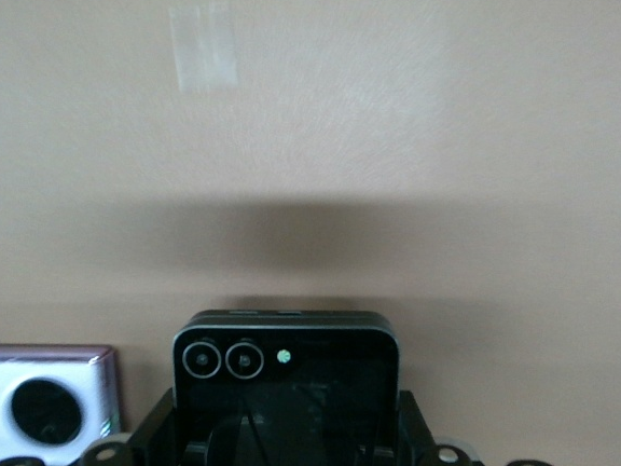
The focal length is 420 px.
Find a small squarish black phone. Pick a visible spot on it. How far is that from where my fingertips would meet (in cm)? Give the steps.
Where the fingertips would meet: at (289, 405), depth ≈ 16.4 cm
Small squarish black phone: at (287, 394), depth ≈ 13.6 cm
Forward = object depth − fingertip depth = 13.6 − 16.4 = -2.8 cm
Right of the fingertips ≈ 0.1 cm
Down from the fingertips ≈ -1.5 cm
Total distance = √(forward² + right² + down²) = √((-2.8)² + 0.1² + (-1.5)²) = 3.2 cm
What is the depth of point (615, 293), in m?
0.177
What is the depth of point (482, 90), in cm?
16.2
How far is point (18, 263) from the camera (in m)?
0.175
